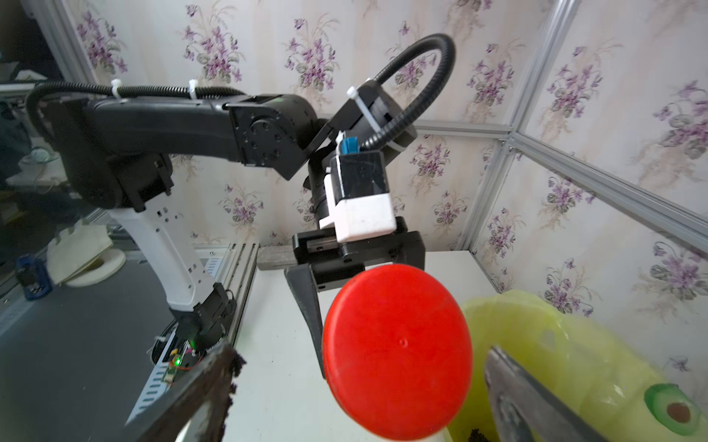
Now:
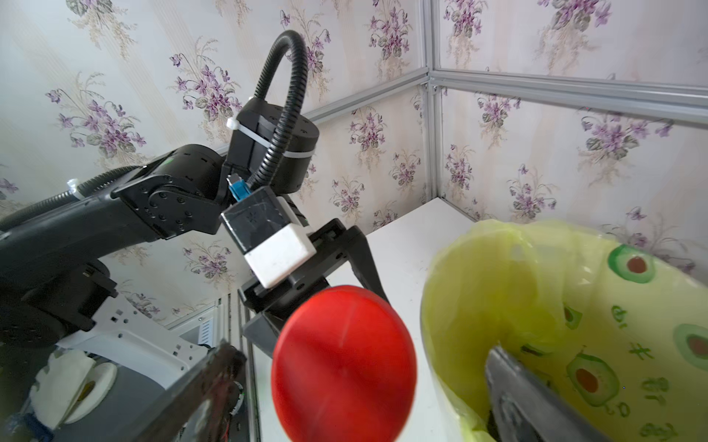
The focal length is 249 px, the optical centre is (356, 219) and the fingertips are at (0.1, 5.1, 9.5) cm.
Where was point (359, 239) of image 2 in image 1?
[418, 245]
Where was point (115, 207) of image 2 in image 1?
[220, 118]
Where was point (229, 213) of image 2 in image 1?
[343, 159]
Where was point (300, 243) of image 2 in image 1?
[390, 214]
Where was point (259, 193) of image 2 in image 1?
[373, 154]
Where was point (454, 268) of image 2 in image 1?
[481, 322]
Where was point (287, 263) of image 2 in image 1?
[374, 225]
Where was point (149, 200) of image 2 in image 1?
[252, 125]
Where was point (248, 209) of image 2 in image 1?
[359, 163]
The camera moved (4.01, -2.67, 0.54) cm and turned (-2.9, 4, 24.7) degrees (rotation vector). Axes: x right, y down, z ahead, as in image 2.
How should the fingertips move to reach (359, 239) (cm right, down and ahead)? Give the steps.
Match in image 1: (418, 245)
Lens distortion: small
Corrected for the turn = (418, 245) rotated by (2.9, -4, -24.7) degrees = (403, 208)
Parallax in x = 403 - 359 = 44 px
Pixels from centre = 403 - 356 = 47 px
Depth = (focal length · move right - pixels from centre · move ahead) / parallax = (249 · 4.01 - 47 · 0.54) / 44 = (998.49 - 25.38) / 44 = 973.11 / 44 = 22.1 cm
Right of the camera = (x - centre x) · depth / focal length = (359 - 356) · 22.1 / 249 = 0.3 cm
Down from the camera = (y - centre y) · depth / focal length = (239 - 219) · 22.1 / 249 = 1.8 cm
Offset = (right, down, depth) - fingertips = (0.3, 1.8, 22.1) - (0.1, 5.1, 9.5) = (0.2, -3.3, 12.6) cm
Between the fingers? no
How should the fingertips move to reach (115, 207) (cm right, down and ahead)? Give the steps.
Match in image 1: (220, 118)
Lens distortion: small, but non-square pixels can throw off triangulation
Estimated depth ≈ 22.2 cm
Right of the camera = (x - centre x) · depth / focal length = (115 - 356) · 22.2 / 249 = -21.5 cm
Down from the camera = (y - centre y) · depth / focal length = (207 - 219) · 22.2 / 249 = -1.1 cm
Offset = (right, down, depth) - fingertips = (-21.5, -1.1, 22.2) - (0.1, 5.1, 9.5) = (-21.6, -6.2, 12.7) cm
Between the fingers? no
